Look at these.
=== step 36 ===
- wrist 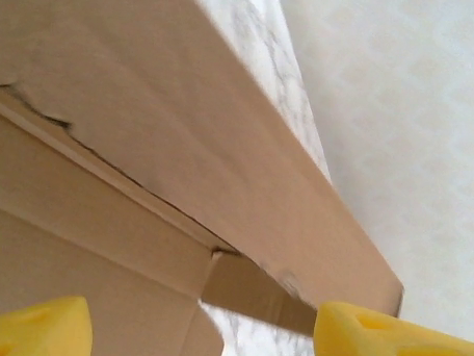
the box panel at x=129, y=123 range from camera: 8.9 cm
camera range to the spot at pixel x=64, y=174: 24.3 cm
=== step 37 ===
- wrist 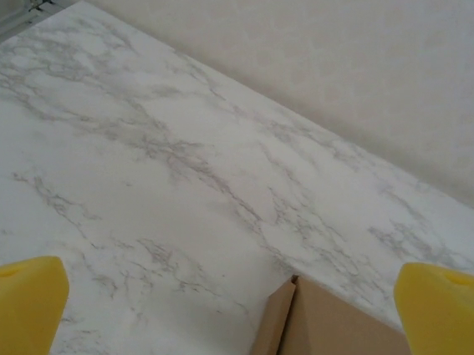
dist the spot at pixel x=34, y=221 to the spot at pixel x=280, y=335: 24.6 cm
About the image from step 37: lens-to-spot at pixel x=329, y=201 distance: 46.4 cm
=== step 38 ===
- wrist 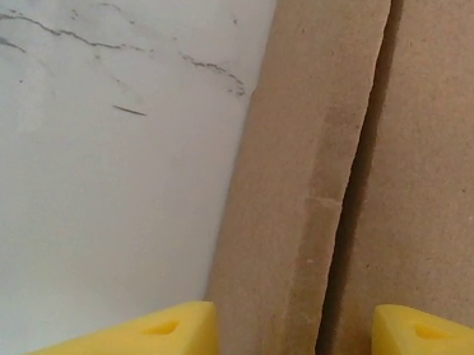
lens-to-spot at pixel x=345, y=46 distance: 8.8 cm
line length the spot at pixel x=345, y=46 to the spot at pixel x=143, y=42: 5.8 cm
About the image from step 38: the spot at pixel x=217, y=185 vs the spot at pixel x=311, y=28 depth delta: 3.0 cm
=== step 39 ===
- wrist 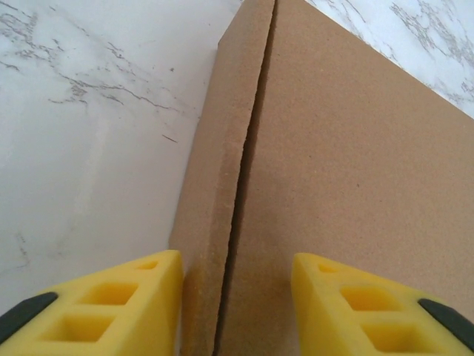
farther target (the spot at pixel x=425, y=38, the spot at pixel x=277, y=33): the spot at pixel x=425, y=38
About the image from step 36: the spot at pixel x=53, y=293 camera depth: 24.1 cm
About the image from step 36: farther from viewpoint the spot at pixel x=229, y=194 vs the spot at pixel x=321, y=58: the spot at pixel x=321, y=58
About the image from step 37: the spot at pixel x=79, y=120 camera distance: 38.6 cm
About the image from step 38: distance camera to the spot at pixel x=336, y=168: 8.7 cm
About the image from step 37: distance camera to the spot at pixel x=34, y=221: 30.1 cm
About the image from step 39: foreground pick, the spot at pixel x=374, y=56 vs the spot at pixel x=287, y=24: the spot at pixel x=287, y=24
